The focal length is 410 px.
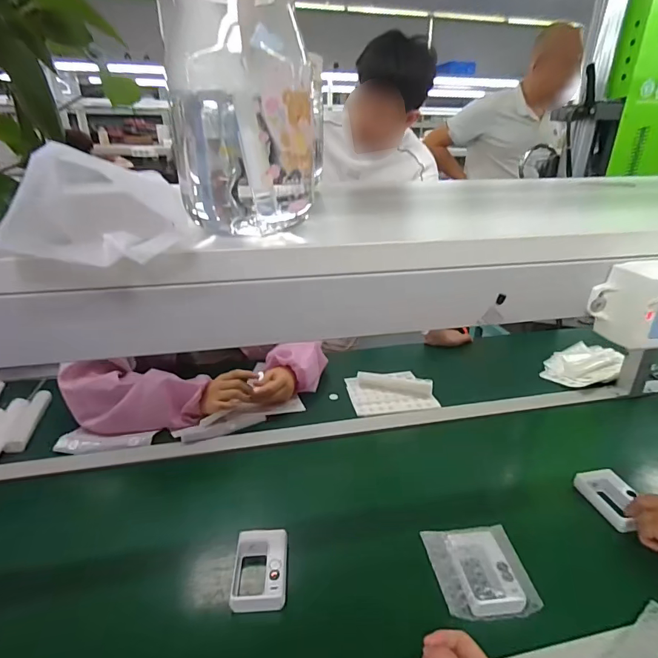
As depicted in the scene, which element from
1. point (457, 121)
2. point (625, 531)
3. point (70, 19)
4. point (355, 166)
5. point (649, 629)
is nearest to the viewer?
point (70, 19)

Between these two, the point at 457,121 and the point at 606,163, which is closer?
the point at 606,163

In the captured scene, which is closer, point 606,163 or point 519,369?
point 519,369

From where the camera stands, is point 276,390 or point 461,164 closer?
point 276,390

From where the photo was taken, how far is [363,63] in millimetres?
968

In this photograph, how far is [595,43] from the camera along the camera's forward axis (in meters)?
1.08

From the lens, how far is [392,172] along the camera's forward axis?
1.08 m

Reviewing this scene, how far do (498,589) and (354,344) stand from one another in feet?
2.97

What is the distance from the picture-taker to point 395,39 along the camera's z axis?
3.150ft

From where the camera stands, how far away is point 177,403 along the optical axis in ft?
2.55

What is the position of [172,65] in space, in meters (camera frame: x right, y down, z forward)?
(-0.083, -0.141, 0.220)

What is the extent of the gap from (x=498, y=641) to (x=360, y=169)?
1005mm

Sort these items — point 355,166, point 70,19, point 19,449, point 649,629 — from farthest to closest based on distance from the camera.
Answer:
point 355,166 > point 19,449 > point 649,629 > point 70,19

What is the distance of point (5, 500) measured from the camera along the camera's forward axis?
2.384 feet

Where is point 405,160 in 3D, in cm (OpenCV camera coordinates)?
(20.0, -43.9, 107.7)

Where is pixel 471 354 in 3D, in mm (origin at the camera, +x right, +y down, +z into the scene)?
(368, 67, 1070)

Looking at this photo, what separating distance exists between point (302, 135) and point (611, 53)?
1.26 metres

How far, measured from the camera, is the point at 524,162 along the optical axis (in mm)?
1305

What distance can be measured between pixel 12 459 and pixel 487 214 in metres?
0.88

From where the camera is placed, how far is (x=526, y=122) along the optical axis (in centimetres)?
156.9

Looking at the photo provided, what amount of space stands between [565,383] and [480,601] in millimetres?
605

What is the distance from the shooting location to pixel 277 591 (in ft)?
1.61

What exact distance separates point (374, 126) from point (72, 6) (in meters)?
0.80
